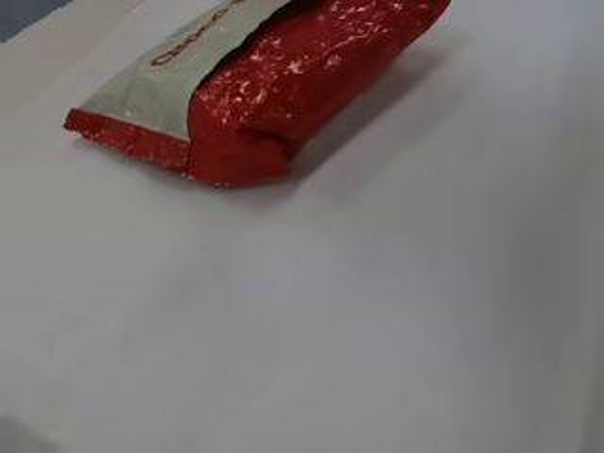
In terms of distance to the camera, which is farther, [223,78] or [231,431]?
[223,78]

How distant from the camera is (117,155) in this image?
0.683 ft

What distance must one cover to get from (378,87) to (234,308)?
4.02 inches

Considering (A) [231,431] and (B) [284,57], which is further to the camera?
(B) [284,57]

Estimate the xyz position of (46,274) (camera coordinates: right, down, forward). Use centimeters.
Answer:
(-7.9, 1.5, 17.7)

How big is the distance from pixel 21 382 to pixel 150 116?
0.303 ft

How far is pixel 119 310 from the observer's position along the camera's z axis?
6.43 inches

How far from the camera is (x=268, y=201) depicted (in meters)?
0.181

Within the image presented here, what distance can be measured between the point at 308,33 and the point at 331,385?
119 mm

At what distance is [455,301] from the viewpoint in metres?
0.147

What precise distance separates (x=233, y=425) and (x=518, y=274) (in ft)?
0.266

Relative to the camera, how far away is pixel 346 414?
0.434 feet

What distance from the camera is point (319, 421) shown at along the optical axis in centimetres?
13.2

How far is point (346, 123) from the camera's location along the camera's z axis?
0.200 metres

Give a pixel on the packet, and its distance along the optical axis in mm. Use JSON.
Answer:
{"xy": [274, 76], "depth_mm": 183}

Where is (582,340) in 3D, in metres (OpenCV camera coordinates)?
(0.065, 0.027, 0.136)

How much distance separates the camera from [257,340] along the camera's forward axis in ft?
0.489
